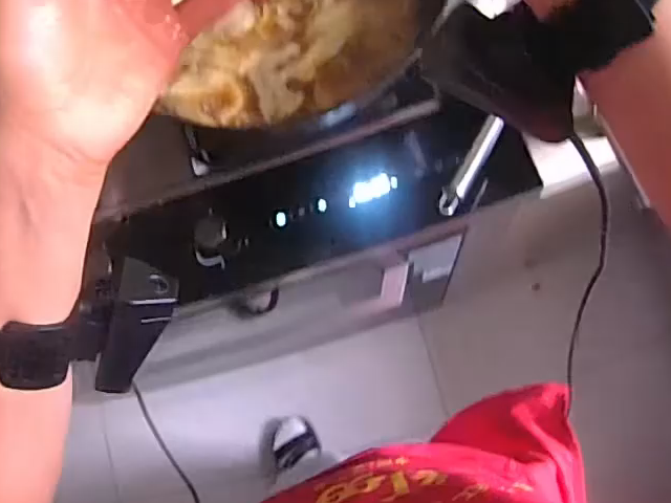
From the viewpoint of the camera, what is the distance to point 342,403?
4.818 ft

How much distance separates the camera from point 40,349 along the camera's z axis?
0.260 meters

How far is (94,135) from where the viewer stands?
0.763ft

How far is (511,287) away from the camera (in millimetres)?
1395

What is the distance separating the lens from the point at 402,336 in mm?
1438

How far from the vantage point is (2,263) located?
0.237 m

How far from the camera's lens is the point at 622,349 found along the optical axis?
202.8cm

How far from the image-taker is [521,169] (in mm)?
761

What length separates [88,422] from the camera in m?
1.419
